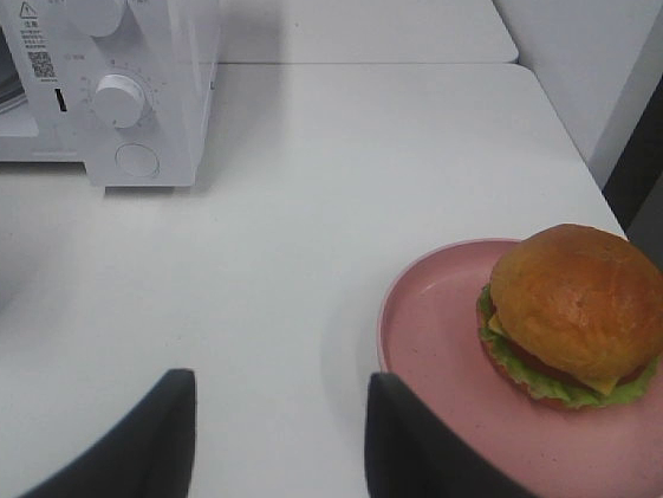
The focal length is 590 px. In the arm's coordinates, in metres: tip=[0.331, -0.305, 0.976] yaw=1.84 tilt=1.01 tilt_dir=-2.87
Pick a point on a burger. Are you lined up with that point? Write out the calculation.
Burger: at (571, 314)
Where the gripper would land if lowered vertically: below the picture
Error right in the picture ≈ 0.167 m
Error up in the picture ≈ 0.129 m
Picture right, in the arm's axes = (cos(yaw), sin(yaw)) = (cos(1.84), sin(1.84)) = (-0.266, 0.964)
Picture up, in the arm's axes = (-sin(yaw), cos(yaw)) = (-0.964, -0.266)
Move = error right × picture right + error up × picture up = 0.167 × (-0.266, 0.964) + 0.129 × (-0.964, -0.266) = (-0.169, 0.127) m
Target = tip + move = (0.331, -0.305) + (-0.169, 0.127) = (0.162, -0.178) m
Length of the move = √((-0.169)² + 0.127²) = 0.211 m
Lined up (within 0.02 m)? 0.211 ≥ 0.02, so no
